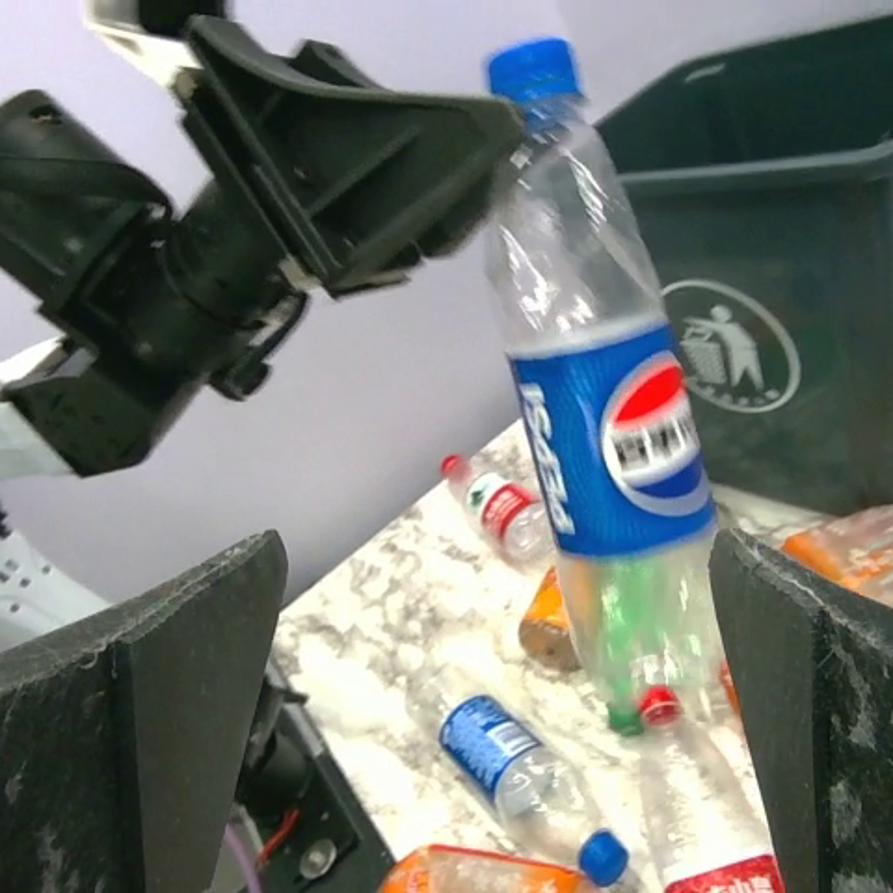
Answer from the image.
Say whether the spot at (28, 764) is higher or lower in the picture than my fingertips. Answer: Lower
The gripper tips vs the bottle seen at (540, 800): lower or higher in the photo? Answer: Higher
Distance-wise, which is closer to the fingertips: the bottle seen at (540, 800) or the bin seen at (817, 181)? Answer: The bin
